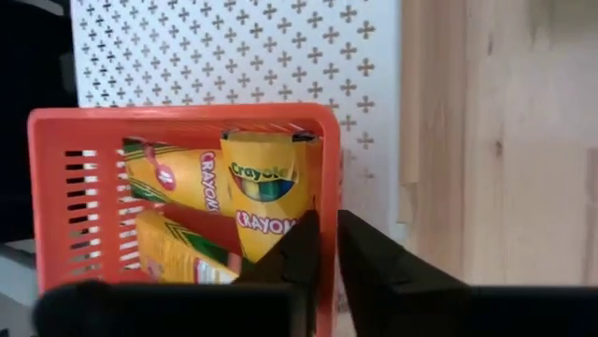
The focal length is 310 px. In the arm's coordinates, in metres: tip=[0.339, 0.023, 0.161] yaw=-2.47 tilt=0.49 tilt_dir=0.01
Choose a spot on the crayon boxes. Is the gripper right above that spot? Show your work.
Crayon boxes: pixel (266, 191)
Going straight down, the gripper lands at: (350, 206)
Error right in the picture ≈ -0.020 m
Error up in the picture ≈ 0.011 m
Picture right, in the arm's axes = (cos(yaw), sin(yaw)) = (cos(-2.47), sin(-2.47)) = (-0.783, -0.622)
Picture up, in the arm's axes = (-sin(yaw), cos(yaw)) = (0.622, -0.783)
Move = error right · picture right + error up · picture up = -0.020 · (-0.783, -0.622) + 0.011 · (0.622, -0.783) = (0.023, 0.004) m
Goal = tip + move = (0.339, 0.023) + (0.023, 0.004) = (0.362, 0.027) m
Length of the move = √(0.023² + 0.004²) = 0.023 m
Lined up (within 0.02 m)? 0.023 ≥ 0.02, so no
